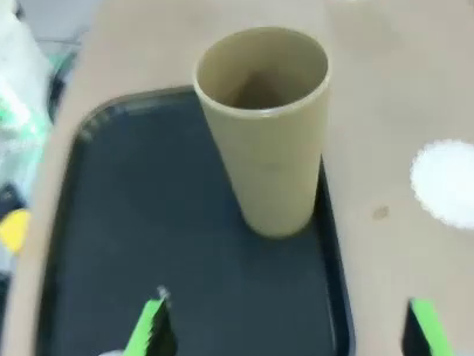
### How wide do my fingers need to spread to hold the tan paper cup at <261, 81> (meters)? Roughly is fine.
0.07 m.

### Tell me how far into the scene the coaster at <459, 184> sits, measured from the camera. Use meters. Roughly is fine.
0.38 m.

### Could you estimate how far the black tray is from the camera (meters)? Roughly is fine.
0.38 m.

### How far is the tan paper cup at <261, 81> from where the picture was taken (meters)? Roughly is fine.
0.30 m.

